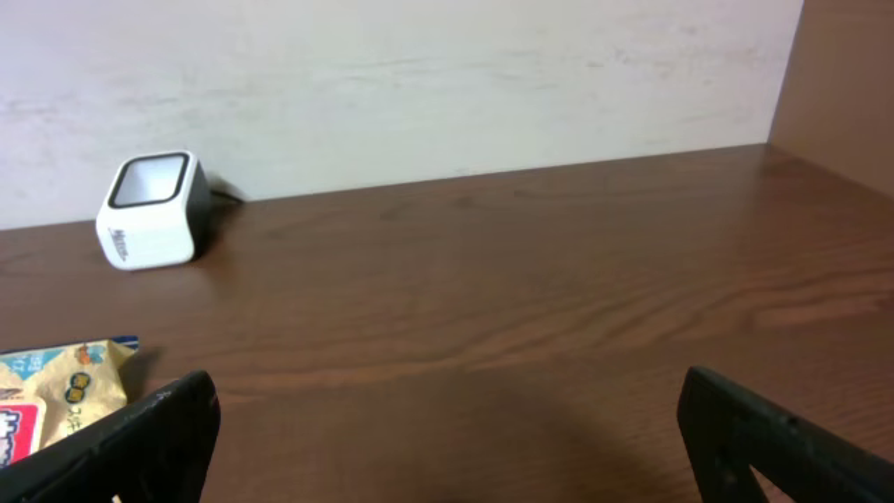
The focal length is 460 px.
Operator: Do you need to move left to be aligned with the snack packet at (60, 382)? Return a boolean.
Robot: True
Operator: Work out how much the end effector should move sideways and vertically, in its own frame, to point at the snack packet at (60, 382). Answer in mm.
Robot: Left by 237 mm; down by 118 mm.
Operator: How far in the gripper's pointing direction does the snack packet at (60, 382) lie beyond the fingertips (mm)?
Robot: 144 mm.
